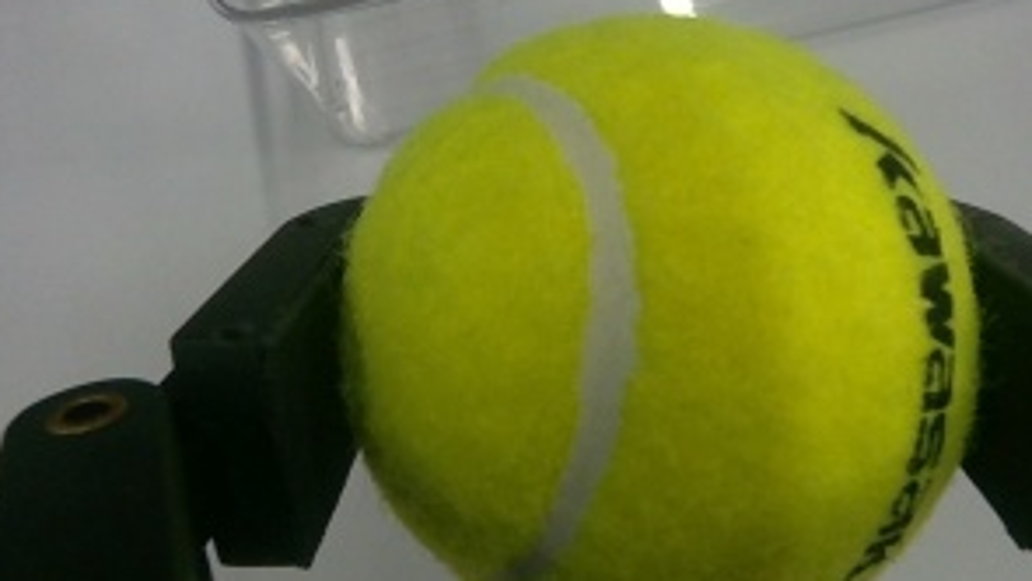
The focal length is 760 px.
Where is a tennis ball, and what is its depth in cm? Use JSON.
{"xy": [659, 341], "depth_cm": 6.4}
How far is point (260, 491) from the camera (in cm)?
7.4
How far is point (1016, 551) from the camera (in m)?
0.20
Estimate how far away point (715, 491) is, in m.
0.07
